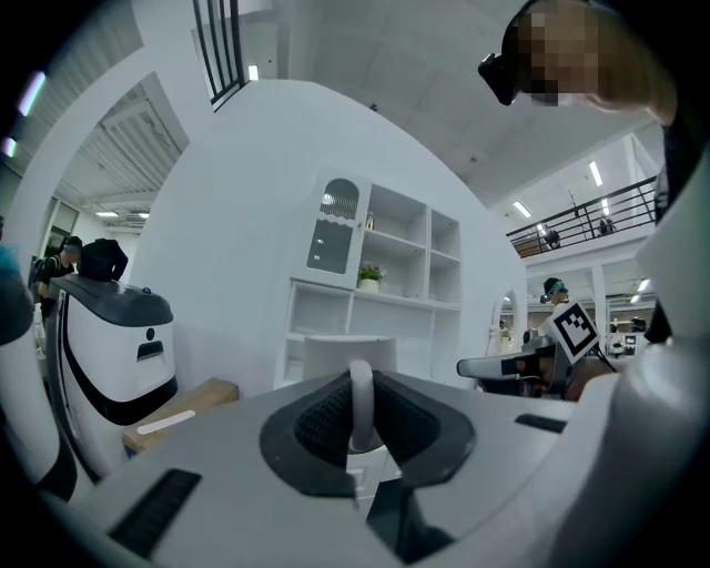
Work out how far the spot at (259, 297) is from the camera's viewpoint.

approx. 86.3 cm

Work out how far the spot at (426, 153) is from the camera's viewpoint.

approx. 143.1 cm

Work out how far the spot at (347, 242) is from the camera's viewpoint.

approx. 78.8 cm

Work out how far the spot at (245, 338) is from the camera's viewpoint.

approx. 80.9 cm

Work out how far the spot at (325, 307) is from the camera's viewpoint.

approx. 96.1 cm

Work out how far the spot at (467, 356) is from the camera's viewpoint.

approx. 121.6 cm

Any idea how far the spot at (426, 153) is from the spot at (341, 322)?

approx. 188.3 cm

